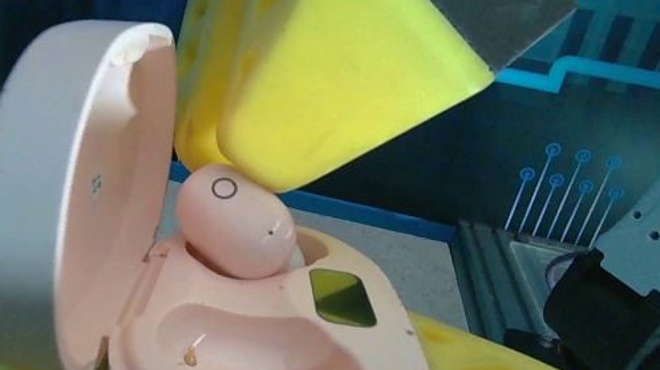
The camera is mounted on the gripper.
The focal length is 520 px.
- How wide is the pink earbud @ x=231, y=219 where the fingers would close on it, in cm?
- about 1.5 centimeters
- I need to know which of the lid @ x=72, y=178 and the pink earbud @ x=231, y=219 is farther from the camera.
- the pink earbud
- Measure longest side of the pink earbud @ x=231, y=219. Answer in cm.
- about 2.2 centimeters
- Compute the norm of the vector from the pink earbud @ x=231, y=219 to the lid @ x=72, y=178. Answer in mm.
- about 40 millimeters
